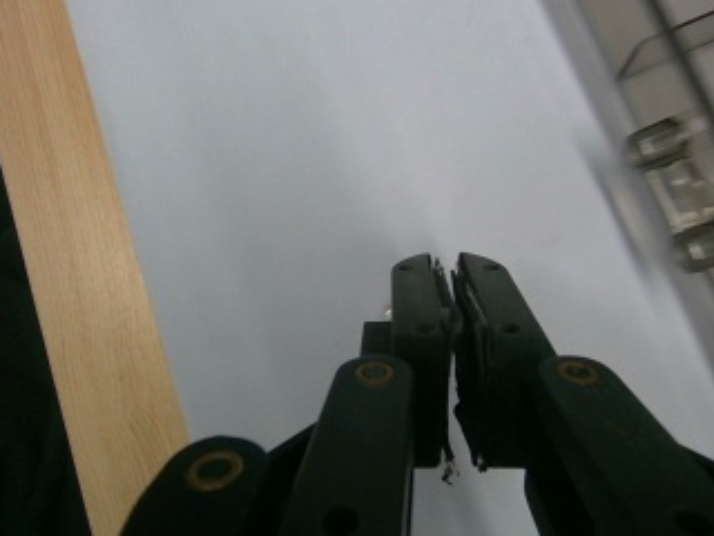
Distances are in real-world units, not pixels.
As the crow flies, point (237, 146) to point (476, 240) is seven centimetres.
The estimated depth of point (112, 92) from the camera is sixteen centimetres.
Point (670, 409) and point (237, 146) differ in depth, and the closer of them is point (670, 409).
